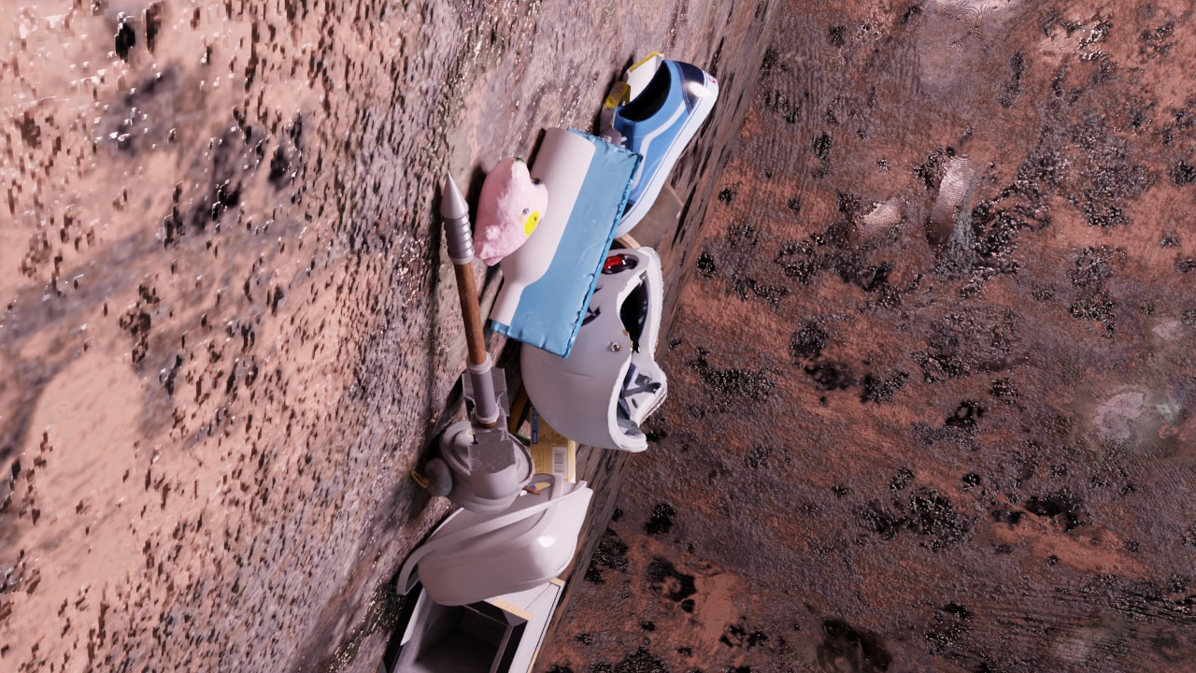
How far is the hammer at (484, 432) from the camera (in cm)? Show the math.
Opposite edges: (450, 174), (443, 496)
Real size across the view ≈ 28.3 cm
Apparent size = √((450 − 443)² + (496 − 174)²) = 322 px
Focal length ≈ 860 px
Depth = focal length × real size ÷ apparent size = 860 × 28.3 ÷ 322 = 75.6 cm
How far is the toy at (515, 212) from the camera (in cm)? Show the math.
Opposite edges: (501, 160), (501, 260)
Real size across the view ≈ 8.7 cm
Apparent size = 260 − 160 = 100 px
Depth = focal length × real size ÷ apparent size = 860 × 8.7 ÷ 100 = 74.8 cm
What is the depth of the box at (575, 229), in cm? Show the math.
Opposite edges: (596, 136), (522, 341)
Real size across the view ≈ 22.9 cm
Apparent size = √((596 − 522)² + (341 − 136)²) = 218 px
Depth = focal length × real size ÷ apparent size = 860 × 22.9 ÷ 218 = 90.3 cm
